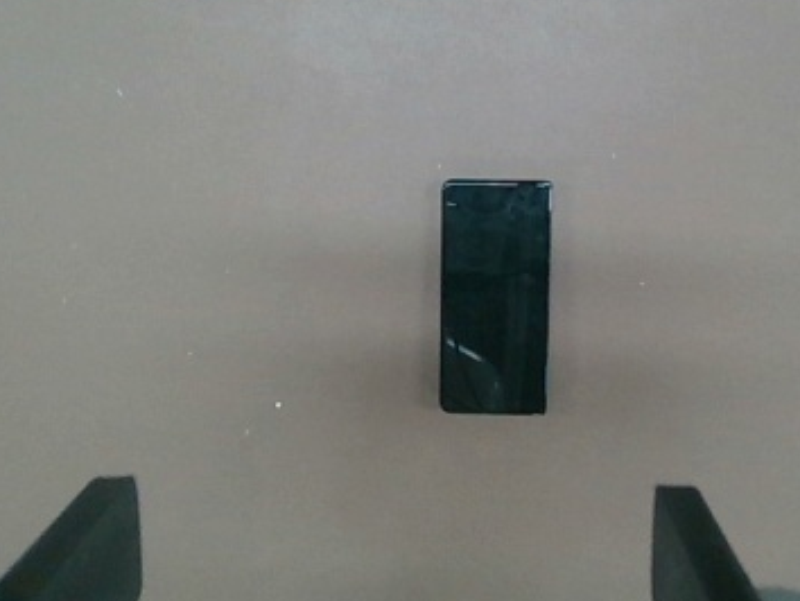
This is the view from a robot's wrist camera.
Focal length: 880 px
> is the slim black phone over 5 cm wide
yes
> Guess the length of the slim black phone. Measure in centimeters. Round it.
16 cm
